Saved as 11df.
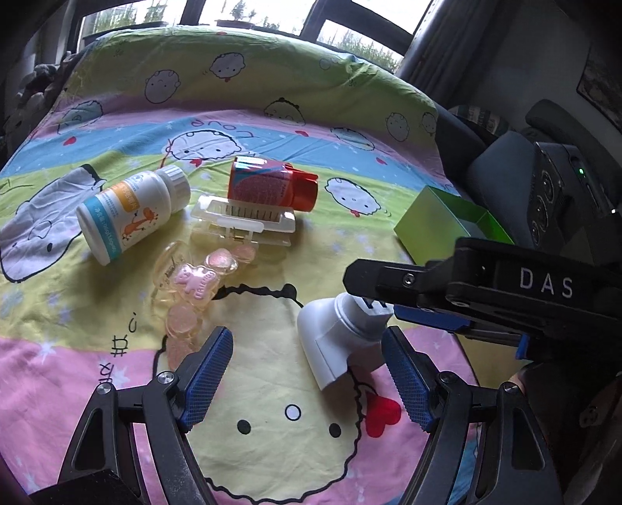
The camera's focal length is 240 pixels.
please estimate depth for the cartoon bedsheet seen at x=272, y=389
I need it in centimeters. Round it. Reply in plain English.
It's about 13 cm away.

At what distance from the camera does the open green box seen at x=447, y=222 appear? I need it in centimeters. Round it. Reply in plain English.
Estimated at 21 cm.

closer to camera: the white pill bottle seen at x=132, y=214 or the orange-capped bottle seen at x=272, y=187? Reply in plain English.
It's the white pill bottle.

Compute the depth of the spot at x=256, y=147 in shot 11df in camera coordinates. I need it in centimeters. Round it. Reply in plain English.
Somewhere near 31 cm.

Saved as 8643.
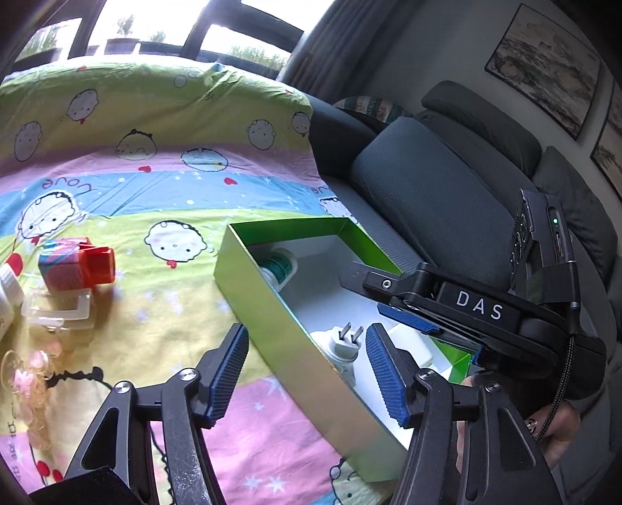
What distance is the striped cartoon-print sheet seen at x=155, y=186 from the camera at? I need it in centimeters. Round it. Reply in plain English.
31 cm from the camera.

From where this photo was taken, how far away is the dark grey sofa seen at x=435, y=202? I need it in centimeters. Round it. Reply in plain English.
I'd estimate 64 cm.

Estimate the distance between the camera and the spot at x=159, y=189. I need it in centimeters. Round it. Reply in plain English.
Close to 31 cm.

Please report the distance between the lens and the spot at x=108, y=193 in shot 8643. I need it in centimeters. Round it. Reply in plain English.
It's roughly 25 cm from the lens.

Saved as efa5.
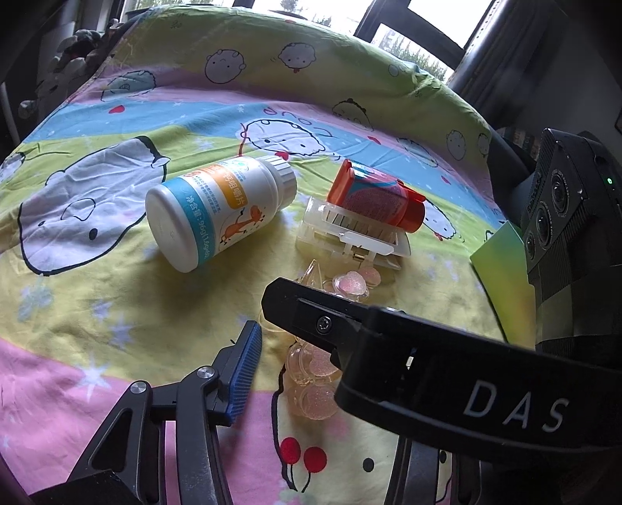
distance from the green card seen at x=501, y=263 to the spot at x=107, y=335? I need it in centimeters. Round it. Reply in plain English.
It's about 35 cm.

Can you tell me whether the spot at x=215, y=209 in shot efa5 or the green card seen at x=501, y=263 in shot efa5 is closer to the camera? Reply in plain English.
The closer one is the spot at x=215, y=209 in shot efa5.

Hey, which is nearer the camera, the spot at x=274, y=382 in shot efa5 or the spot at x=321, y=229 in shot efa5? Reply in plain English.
The nearer one is the spot at x=274, y=382 in shot efa5.

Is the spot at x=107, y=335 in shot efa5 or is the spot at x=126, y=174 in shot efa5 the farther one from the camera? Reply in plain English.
The spot at x=126, y=174 in shot efa5 is more distant.

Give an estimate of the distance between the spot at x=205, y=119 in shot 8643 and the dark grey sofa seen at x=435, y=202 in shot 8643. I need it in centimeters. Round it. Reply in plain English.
I get 67 cm.

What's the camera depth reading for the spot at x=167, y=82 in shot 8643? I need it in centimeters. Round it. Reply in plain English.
I'd estimate 34 cm.

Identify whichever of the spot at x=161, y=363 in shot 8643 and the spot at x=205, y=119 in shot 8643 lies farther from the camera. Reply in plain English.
The spot at x=205, y=119 in shot 8643 is further.

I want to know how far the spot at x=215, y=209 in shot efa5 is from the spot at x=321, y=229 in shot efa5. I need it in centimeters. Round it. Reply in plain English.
Around 7 cm.

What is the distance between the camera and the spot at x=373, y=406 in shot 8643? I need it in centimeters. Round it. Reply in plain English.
Roughly 22 cm from the viewpoint.

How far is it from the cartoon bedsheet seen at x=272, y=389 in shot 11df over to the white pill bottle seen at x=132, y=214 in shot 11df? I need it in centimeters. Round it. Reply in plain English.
15 cm

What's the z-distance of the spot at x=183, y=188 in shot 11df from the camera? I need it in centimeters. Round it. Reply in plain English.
Roughly 17 cm from the viewpoint.

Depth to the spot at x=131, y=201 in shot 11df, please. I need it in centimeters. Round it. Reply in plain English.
Its depth is about 13 cm.

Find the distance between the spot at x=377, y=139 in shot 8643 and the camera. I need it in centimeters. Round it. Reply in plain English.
The camera is 74 cm from the spot at x=377, y=139 in shot 8643.

